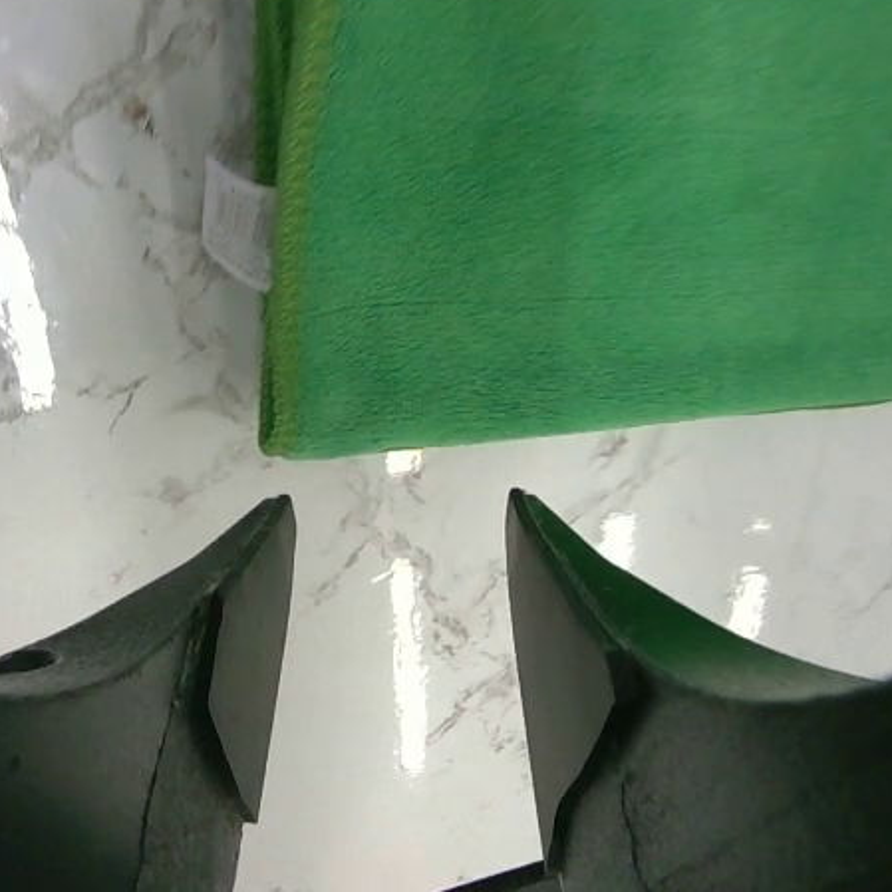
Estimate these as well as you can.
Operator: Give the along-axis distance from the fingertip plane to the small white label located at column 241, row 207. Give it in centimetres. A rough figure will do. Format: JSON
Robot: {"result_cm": 5}
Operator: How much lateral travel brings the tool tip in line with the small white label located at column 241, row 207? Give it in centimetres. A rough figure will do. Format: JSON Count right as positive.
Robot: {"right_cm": -3}
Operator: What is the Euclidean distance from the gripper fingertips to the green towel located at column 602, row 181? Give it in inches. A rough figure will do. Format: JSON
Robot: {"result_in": 3}
